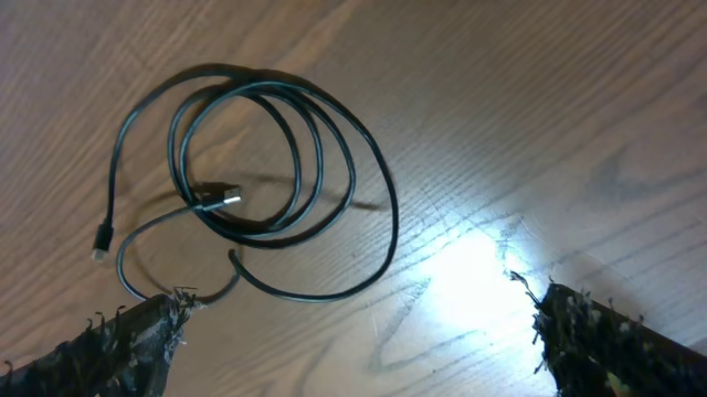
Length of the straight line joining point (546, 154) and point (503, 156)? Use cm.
2.8
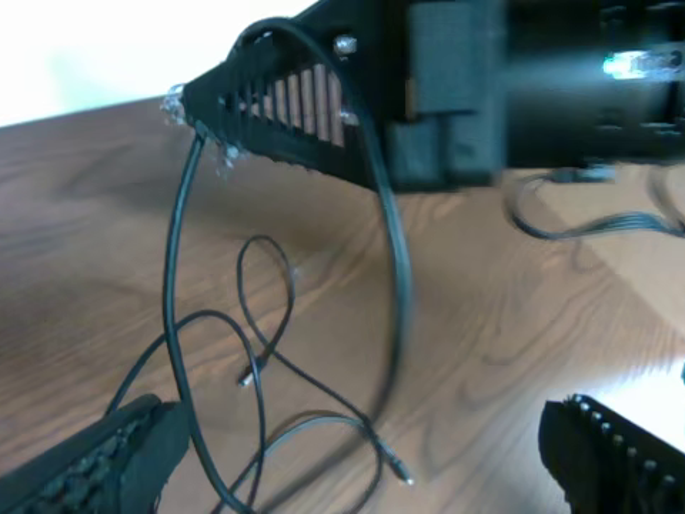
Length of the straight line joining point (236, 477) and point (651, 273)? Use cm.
76.5
